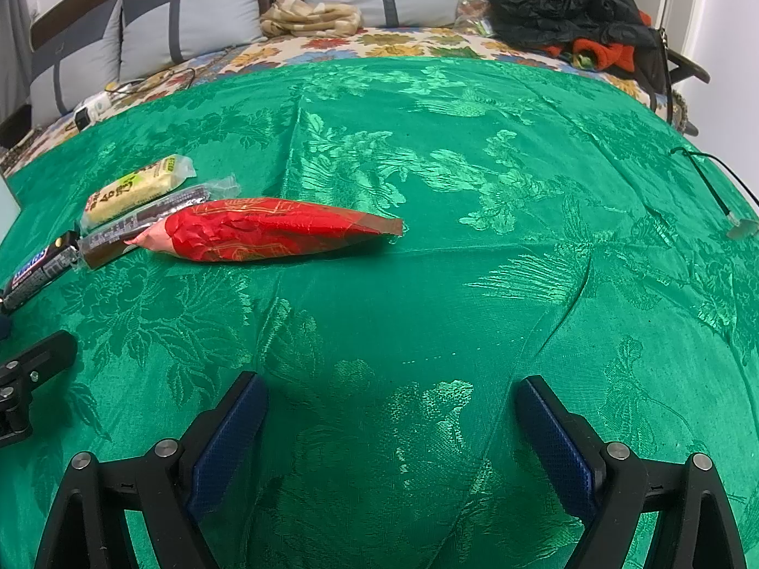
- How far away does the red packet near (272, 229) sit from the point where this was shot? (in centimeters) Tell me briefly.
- From the lens, the red packet near (272, 229) is about 13.1 cm away.
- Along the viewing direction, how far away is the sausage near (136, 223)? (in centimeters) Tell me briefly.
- In camera coordinates, the sausage near (136, 223) has a depth of 15.8 cm.
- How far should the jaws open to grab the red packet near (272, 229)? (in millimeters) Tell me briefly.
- The red packet near (272, 229) measures 27 mm across.
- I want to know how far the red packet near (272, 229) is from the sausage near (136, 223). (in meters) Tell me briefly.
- The red packet near (272, 229) and the sausage near (136, 223) sit about 0.108 m from each other.
